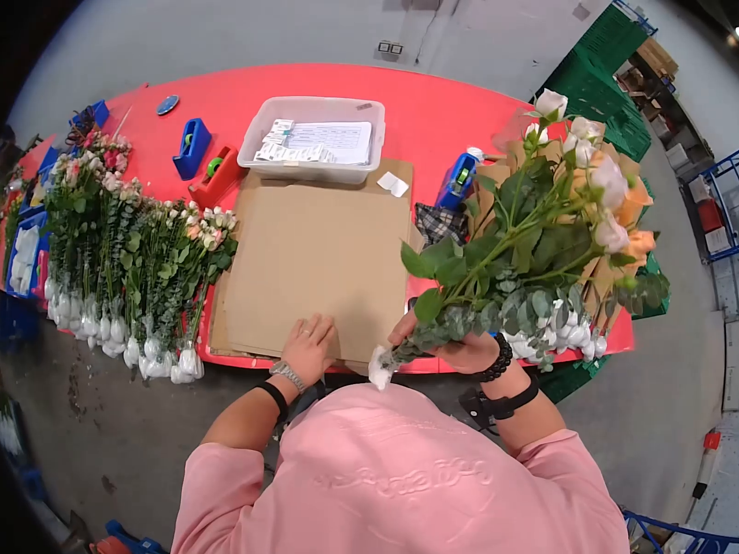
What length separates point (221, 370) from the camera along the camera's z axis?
1343 millimetres

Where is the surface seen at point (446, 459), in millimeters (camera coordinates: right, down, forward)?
(75, 191, 245)

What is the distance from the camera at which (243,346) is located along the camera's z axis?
0.679m

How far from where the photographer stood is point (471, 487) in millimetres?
201

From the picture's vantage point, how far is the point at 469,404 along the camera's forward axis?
0.397m

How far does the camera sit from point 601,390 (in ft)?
4.921

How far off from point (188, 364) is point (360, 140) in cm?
81.6

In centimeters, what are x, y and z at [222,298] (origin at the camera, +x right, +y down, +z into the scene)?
(-40.4, 5.2, 70.5)

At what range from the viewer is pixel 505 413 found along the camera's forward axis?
0.350 metres

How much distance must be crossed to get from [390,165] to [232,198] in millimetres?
521

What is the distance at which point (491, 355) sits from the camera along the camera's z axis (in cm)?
33.3

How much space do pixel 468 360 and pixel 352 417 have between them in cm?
17.1

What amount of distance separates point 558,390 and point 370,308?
1.453 meters

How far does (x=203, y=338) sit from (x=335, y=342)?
0.410 metres

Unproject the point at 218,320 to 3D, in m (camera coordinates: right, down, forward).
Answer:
(-0.418, 0.112, 0.699)

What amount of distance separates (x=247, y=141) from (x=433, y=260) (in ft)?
2.392

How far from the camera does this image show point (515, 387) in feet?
1.136

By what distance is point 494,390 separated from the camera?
0.363m
